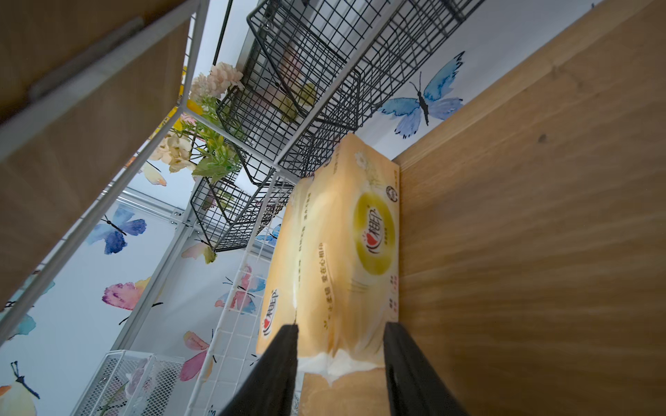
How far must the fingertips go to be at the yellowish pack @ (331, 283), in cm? 2.4 cm
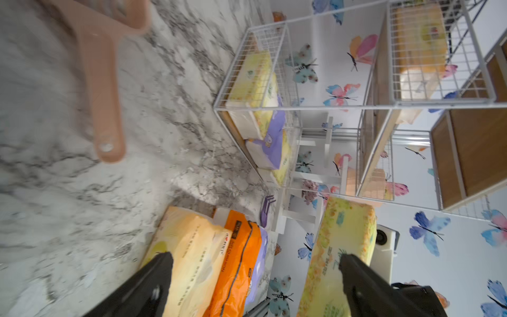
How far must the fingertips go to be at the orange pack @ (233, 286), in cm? 20.5 cm
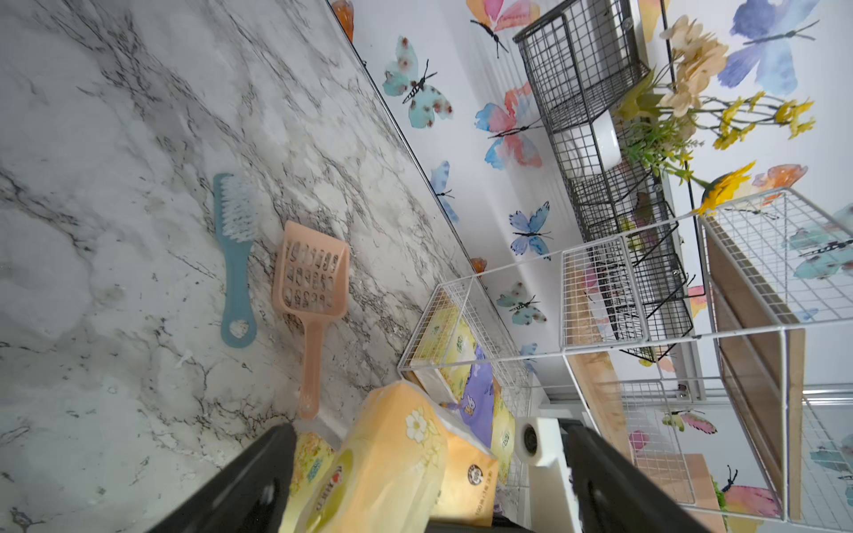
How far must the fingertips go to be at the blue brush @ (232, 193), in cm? 30.7 cm
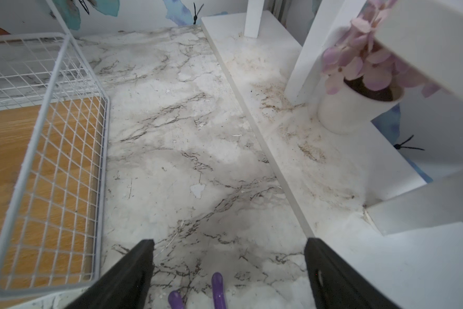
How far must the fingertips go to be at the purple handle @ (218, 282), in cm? 5.7 cm
